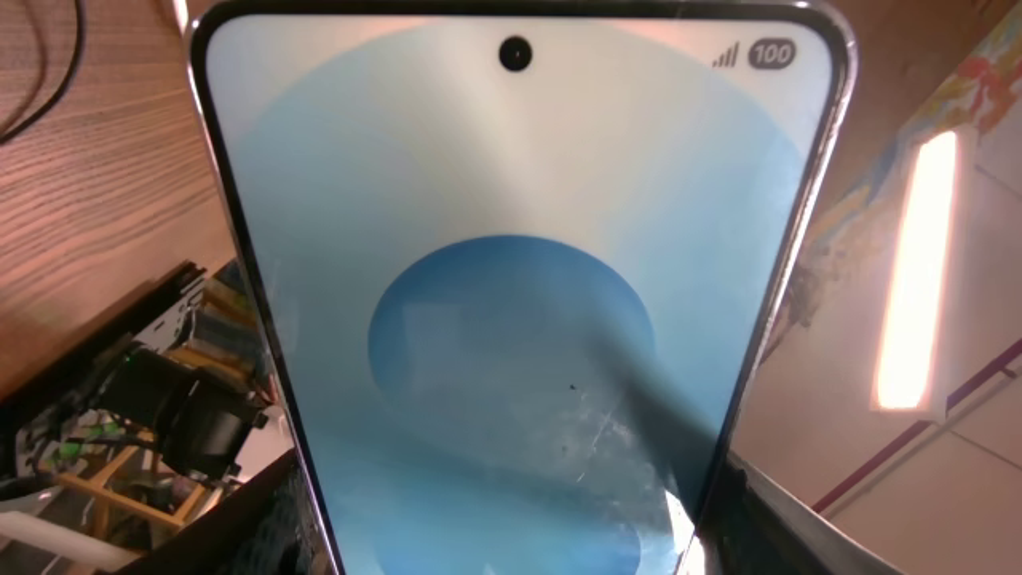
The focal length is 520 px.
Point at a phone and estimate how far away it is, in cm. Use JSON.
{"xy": [519, 173], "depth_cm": 6.3}
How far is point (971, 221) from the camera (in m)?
1.87
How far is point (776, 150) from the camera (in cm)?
6.1
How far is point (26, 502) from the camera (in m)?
0.42
